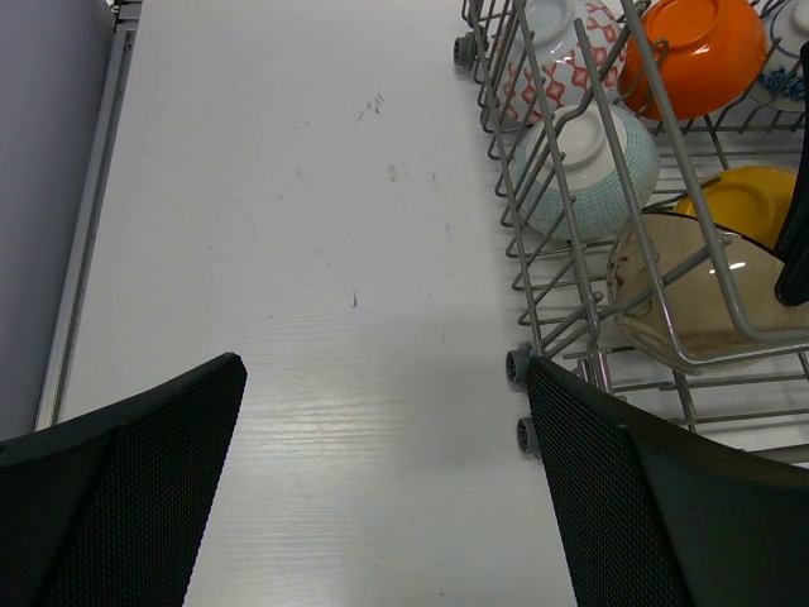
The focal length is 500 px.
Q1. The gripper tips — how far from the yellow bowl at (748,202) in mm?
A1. 318

